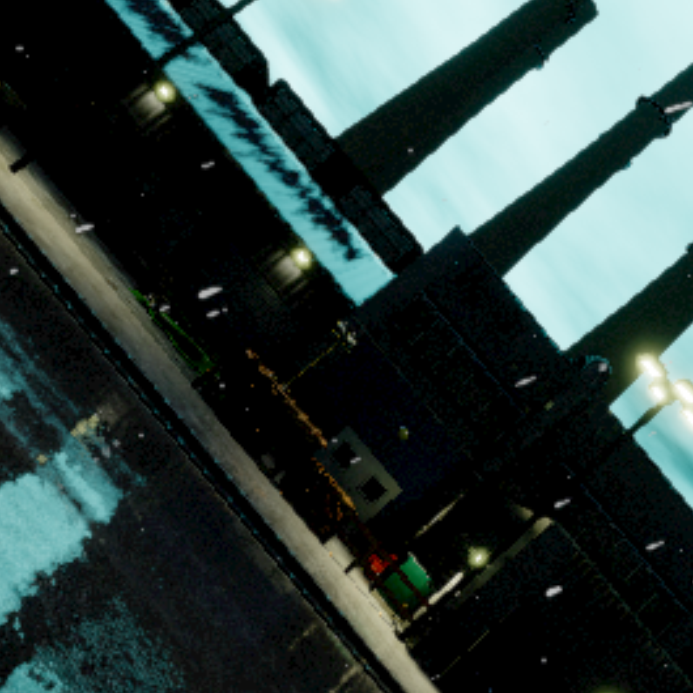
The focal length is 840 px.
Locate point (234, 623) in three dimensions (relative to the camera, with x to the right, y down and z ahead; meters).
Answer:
(-1.40, 3.60, 11.32)

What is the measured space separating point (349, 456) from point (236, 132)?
45.4 feet

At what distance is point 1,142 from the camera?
26.2 metres

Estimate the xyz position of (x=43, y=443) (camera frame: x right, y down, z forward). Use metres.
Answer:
(-3.39, 1.07, 10.01)

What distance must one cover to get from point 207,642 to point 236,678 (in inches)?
20.7

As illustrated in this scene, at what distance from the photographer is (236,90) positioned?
38.6m

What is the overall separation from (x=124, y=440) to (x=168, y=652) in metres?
5.17

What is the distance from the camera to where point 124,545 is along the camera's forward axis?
388 inches

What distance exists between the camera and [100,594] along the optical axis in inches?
326

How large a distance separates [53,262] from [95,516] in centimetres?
908

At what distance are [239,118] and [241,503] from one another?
2232 cm

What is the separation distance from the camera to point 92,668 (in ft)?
23.2

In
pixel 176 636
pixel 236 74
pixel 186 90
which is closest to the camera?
pixel 176 636

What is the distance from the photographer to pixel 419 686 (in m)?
19.1

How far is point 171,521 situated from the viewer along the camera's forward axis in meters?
12.3

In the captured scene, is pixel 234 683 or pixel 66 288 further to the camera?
pixel 66 288

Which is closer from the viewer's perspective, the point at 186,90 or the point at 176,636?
the point at 176,636

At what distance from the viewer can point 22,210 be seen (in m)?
19.1

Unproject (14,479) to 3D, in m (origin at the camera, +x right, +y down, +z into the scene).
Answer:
(-3.15, 1.26, 8.51)

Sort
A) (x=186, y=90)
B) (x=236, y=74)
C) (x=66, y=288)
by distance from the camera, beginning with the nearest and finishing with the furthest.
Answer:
(x=66, y=288), (x=186, y=90), (x=236, y=74)

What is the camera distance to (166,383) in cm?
1903

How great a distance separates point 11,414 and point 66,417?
5.87 feet

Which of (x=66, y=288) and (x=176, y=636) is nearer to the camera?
(x=176, y=636)
